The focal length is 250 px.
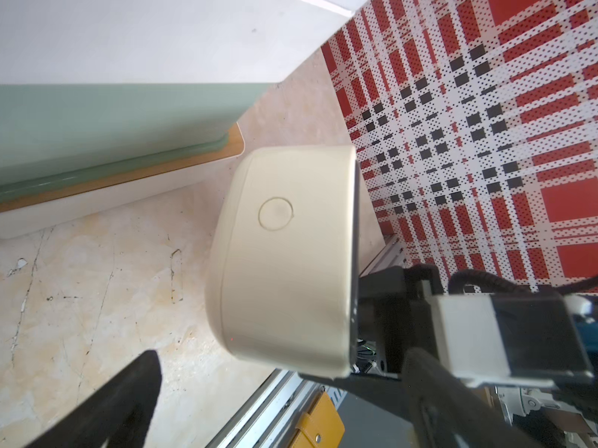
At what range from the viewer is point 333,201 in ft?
0.37

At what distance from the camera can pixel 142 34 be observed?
8.0 centimetres

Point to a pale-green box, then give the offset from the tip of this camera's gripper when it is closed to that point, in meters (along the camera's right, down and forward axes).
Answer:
(74, 128), offset (-0.100, -0.092, 0.016)

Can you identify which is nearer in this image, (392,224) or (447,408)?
(447,408)

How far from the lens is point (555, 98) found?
465mm

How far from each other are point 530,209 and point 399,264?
286 mm

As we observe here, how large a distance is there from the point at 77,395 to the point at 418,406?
27.8cm

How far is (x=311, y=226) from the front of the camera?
110mm

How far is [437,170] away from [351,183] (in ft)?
1.91

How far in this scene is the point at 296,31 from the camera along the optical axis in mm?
120

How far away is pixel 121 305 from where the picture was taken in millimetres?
243

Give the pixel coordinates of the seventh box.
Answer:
[279,264]

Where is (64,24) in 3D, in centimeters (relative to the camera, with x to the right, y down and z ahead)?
(-6.5, -5.2, 6.5)

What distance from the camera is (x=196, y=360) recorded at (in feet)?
0.95

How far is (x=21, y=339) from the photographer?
191mm

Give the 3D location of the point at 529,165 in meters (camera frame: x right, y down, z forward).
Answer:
(0.440, -0.106, 0.515)

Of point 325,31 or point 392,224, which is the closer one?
point 325,31

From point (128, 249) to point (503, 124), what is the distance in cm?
66.4

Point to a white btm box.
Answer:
(74, 209)

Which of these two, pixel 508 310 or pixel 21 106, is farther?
pixel 508 310
